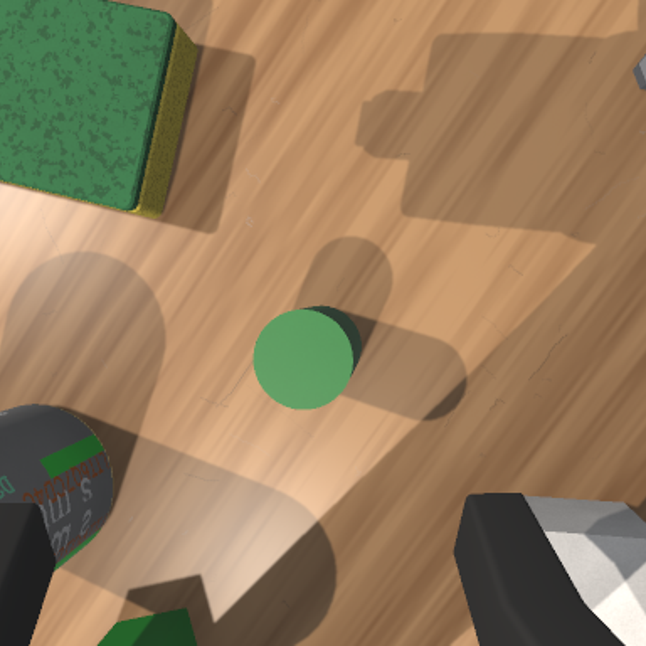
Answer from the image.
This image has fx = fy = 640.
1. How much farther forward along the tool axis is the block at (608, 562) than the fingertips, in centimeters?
6.7
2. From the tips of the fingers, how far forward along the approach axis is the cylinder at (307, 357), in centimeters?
10.5
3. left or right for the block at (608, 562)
right
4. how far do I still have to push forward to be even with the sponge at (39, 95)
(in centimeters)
18.4
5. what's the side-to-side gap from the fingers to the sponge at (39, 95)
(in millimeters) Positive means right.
-81
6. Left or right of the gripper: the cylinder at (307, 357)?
right
